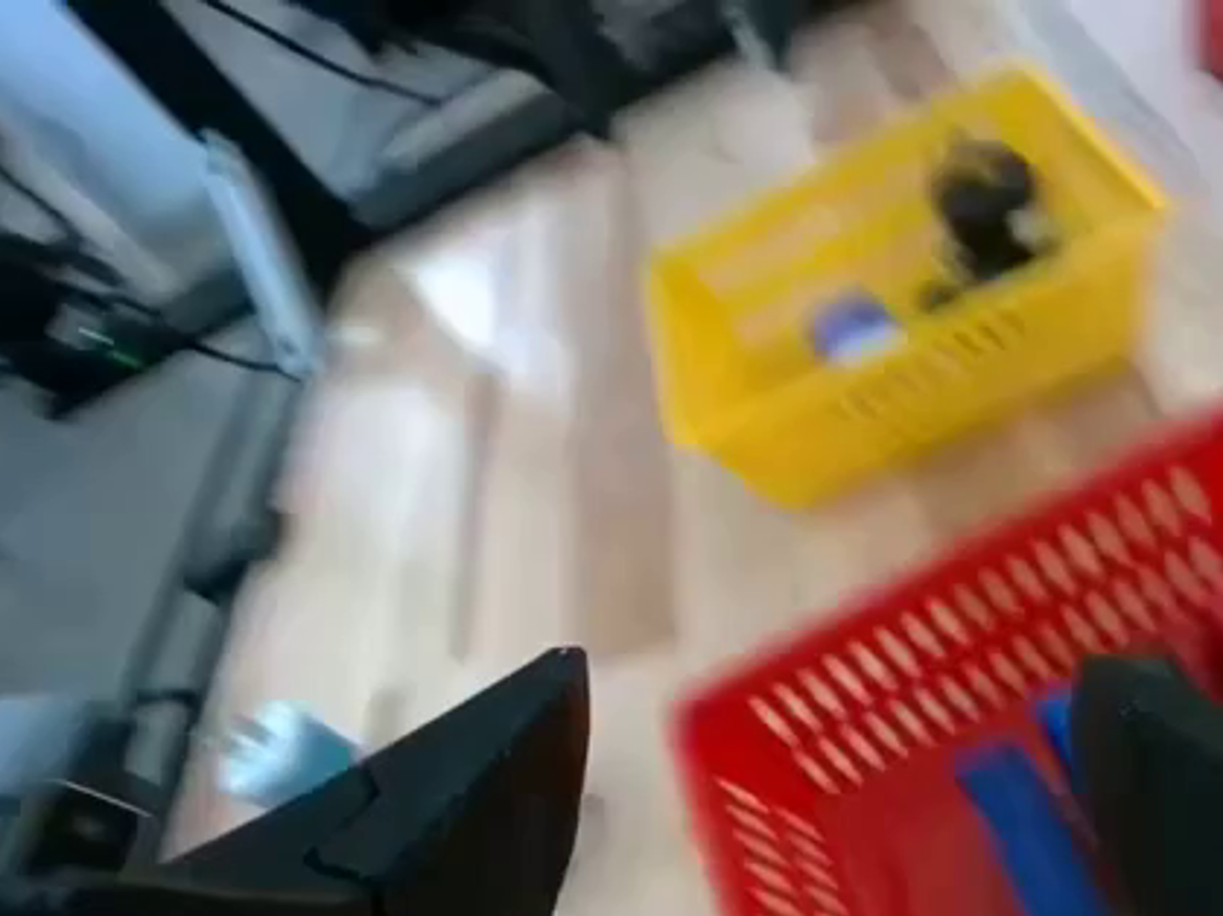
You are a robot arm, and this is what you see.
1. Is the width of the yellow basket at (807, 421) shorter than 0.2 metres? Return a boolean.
True
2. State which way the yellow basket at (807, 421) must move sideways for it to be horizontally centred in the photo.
left
